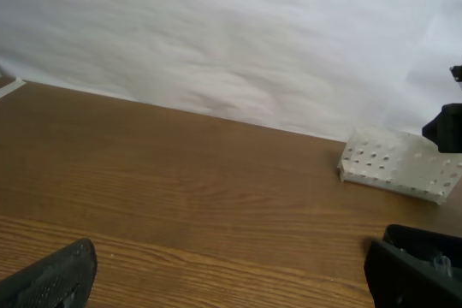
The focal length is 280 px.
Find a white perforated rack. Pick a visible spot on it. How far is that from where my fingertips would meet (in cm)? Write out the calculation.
Where the fingertips would meet: at (229, 257), depth ≈ 9.6 cm
White perforated rack: at (393, 162), depth ≈ 45.4 cm
Ahead = object depth − fingertip depth = 45.4 − 9.6 = 35.8 cm
Right of the fingertips ≈ 27.1 cm
Down from the fingertips ≈ -2.3 cm
Total distance = √(ahead² + right² + down²) = √(35.8² + 27.1² + (-2.3)²) = 45.0 cm
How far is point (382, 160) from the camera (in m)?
0.457
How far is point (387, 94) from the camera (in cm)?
58.2
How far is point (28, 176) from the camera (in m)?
0.371
